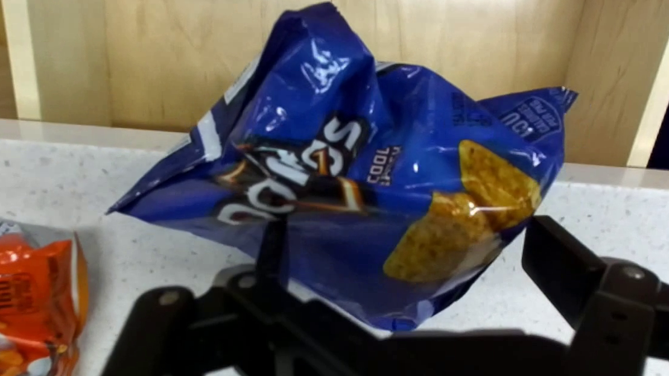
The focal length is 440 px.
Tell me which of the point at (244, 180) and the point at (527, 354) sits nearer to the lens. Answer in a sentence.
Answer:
That's the point at (527, 354).
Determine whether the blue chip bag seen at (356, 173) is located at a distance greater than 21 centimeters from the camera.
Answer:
Nope.
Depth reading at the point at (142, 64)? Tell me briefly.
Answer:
Roughly 32.1 centimeters.
